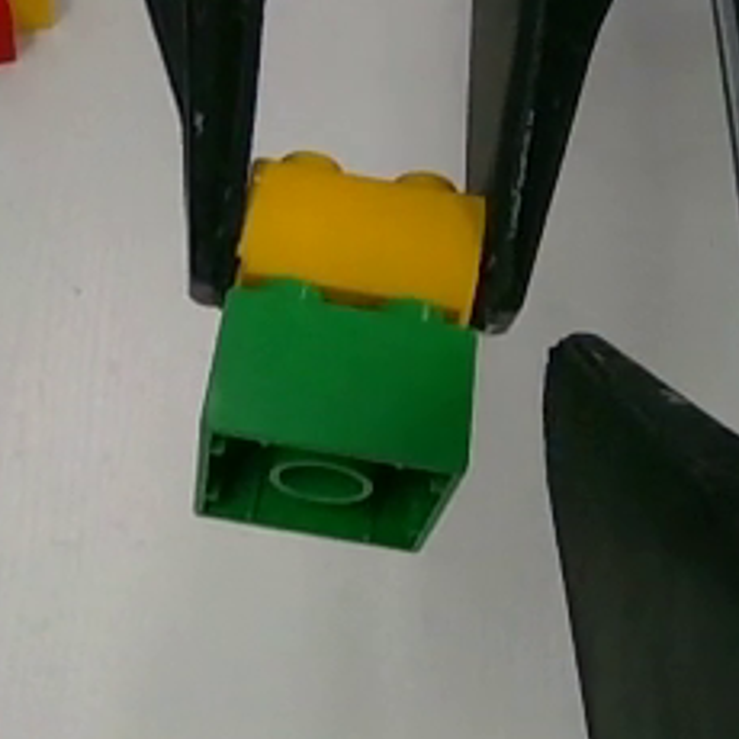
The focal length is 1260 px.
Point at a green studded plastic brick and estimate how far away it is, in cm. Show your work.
Position in the image: (335, 406)
Edge pixels: (206, 392), (466, 435)
Size in the image = √((466 − 206)² + (435 − 392)²) = 264 px
Real size ≈ 3.0 cm
Depth = focal length × real size / size in the image = 1260 × 3.0 / 264 = 14.3 cm
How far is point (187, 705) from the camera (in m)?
0.430
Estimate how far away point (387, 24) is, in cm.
59.1
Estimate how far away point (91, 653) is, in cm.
43.4
